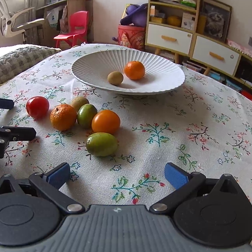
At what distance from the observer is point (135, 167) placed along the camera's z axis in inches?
5.82

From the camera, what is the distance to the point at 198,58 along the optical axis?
3.063 ft

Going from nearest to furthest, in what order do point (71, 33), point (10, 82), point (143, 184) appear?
point (143, 184), point (10, 82), point (71, 33)

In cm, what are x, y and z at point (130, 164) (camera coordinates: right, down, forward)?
(0.5, 4.1, 15.1)

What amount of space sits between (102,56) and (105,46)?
0.525ft

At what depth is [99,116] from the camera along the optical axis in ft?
0.554

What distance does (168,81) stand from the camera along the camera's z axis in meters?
0.245

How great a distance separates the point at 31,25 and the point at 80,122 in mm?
1743

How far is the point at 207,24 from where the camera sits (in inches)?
34.13

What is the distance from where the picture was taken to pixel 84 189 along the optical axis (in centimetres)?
12.6

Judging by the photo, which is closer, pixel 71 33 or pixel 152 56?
pixel 152 56

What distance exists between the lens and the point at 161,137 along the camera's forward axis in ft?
0.593

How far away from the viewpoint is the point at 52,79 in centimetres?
27.8

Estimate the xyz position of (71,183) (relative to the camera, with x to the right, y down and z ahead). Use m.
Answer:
(-0.054, 0.057, 0.129)

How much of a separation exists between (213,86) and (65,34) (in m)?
1.503

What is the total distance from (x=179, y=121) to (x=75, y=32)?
58.92 inches

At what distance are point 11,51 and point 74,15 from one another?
4.017 ft

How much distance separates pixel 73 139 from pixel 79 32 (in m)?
1.454

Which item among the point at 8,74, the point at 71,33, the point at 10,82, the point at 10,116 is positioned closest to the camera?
the point at 10,116

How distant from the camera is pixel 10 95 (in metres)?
0.233

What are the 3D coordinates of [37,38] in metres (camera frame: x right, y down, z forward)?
(-1.222, -1.261, 1.486)

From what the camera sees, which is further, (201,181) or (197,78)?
(197,78)

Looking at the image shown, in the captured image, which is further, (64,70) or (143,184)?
(64,70)
